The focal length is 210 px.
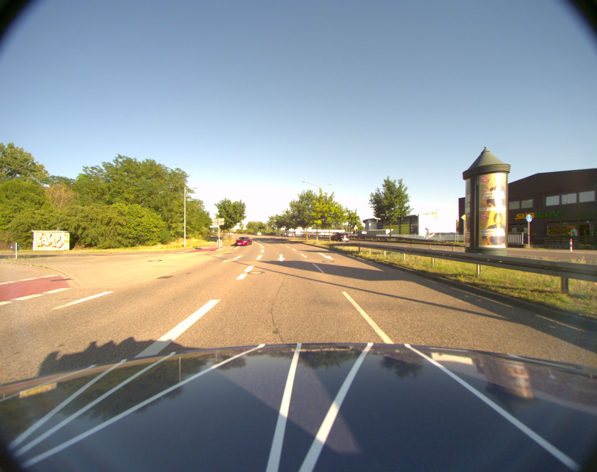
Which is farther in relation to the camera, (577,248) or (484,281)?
(577,248)

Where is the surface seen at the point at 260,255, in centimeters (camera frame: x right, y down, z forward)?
(-332, 145, 1776)

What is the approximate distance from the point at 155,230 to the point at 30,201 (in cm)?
1442

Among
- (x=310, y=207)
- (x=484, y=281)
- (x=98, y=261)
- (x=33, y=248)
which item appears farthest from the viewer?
(x=310, y=207)

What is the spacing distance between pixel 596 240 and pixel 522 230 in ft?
40.1

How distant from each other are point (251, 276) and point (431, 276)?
22.9 feet

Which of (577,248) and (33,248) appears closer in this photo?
(577,248)

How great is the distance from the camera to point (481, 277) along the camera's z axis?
20.7 ft

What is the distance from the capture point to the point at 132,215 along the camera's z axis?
86.2ft

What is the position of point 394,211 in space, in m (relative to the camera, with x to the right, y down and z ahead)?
(14.23, -4.00, 31.47)

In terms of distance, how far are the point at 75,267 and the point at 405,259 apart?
1776 cm

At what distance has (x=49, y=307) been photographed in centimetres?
528

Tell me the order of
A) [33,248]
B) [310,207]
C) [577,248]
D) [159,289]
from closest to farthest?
[159,289] → [577,248] → [33,248] → [310,207]

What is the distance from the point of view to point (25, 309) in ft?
16.5

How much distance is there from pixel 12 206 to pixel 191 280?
1333 inches

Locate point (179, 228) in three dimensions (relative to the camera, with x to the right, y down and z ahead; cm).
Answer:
(-2019, -174, 3536)

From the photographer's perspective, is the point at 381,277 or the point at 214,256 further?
the point at 214,256

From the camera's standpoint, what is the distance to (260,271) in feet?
33.1

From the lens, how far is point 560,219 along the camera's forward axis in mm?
22597

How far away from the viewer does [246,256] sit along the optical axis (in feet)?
56.2

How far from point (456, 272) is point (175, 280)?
10.8 meters

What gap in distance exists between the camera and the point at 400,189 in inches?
1250

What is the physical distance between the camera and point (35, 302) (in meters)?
5.70
